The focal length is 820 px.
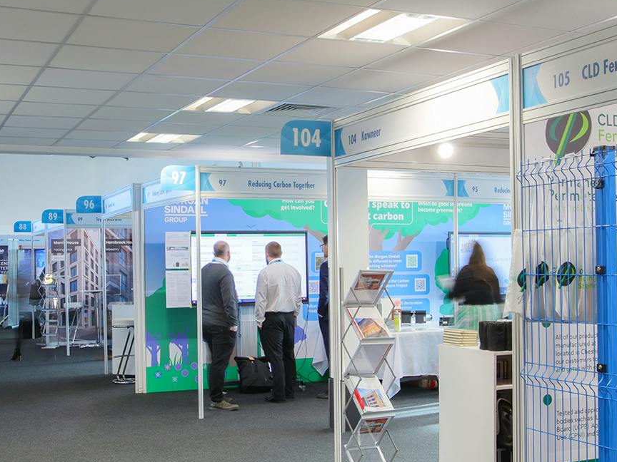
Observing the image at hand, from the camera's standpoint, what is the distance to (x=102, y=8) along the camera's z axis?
5398mm

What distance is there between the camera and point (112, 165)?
20306 millimetres

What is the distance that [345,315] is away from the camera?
5.42 m

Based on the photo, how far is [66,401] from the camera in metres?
8.56

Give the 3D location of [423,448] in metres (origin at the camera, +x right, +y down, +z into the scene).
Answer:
(0.88, 1.69, 6.32)

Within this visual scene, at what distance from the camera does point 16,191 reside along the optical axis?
20.6 meters

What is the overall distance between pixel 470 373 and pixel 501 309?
198 cm

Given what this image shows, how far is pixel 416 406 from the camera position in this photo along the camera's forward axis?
7.91 m

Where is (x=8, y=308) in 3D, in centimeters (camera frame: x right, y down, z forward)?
(-682, 177, 1852)

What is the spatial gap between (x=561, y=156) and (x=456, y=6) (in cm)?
219

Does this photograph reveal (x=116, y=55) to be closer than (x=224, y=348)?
Yes

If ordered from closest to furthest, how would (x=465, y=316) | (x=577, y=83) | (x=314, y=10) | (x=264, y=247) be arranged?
(x=577, y=83), (x=314, y=10), (x=465, y=316), (x=264, y=247)

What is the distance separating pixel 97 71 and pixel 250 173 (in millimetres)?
2297

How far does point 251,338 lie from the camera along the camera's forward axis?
29.5 feet

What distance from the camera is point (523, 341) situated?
12.6 feet

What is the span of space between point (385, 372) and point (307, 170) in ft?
9.62

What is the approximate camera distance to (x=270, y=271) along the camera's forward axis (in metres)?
8.13

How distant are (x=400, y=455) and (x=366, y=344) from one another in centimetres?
134

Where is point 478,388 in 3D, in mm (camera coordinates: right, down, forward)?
(984, 919, 4749)

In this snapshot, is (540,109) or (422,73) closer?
(540,109)

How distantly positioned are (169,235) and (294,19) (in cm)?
337

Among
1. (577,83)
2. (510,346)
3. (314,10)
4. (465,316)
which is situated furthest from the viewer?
(465,316)
